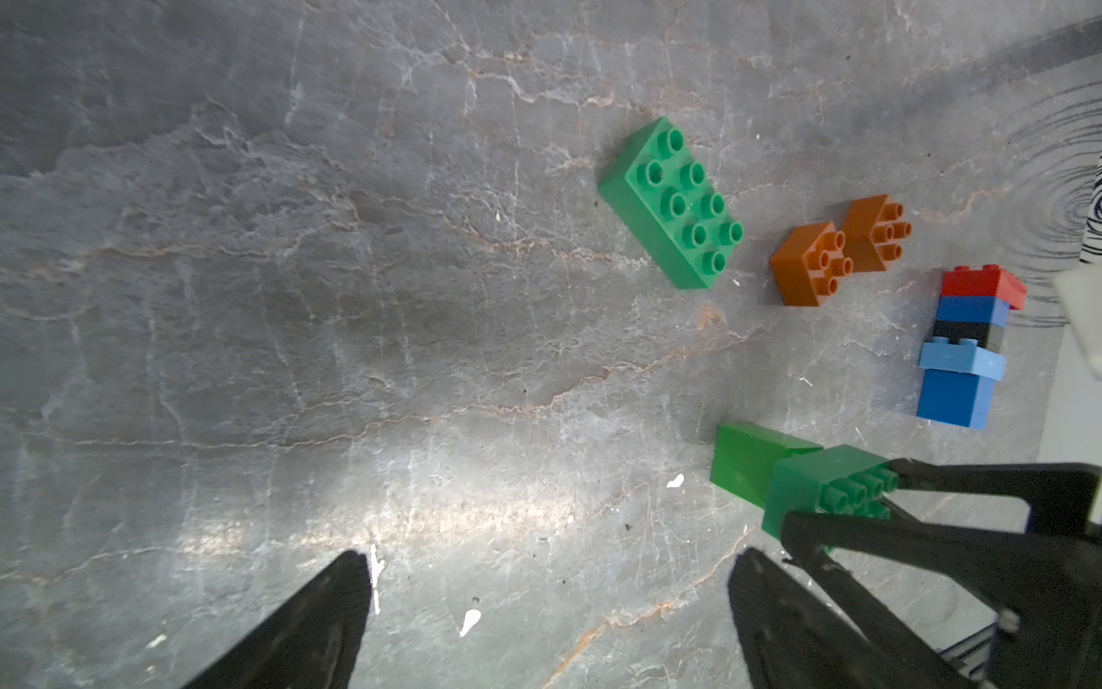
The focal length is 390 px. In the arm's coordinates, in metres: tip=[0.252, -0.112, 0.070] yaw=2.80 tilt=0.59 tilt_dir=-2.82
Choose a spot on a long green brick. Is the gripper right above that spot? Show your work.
Long green brick: at (660, 192)
Going straight down, the gripper lands at: (471, 468)
Error right in the picture ≈ 0.074 m
Error up in the picture ≈ 0.100 m
Picture right, in the arm's axes = (cos(yaw), sin(yaw)) = (cos(2.80), sin(2.80)) = (-0.942, 0.335)
Picture up, in the arm's axes = (-sin(yaw), cos(yaw)) = (-0.335, -0.942)
Move = error right × picture right + error up × picture up = 0.074 × (-0.942, 0.335) + 0.100 × (-0.335, -0.942) = (-0.103, -0.069) m
New position = tip + move = (0.252, -0.112) + (-0.103, -0.069) = (0.149, -0.181) m
Distance to move = √((-0.103)² + (-0.069)²) = 0.124 m
Lined up (within 0.02 m)? 0.124 ≥ 0.02, so no
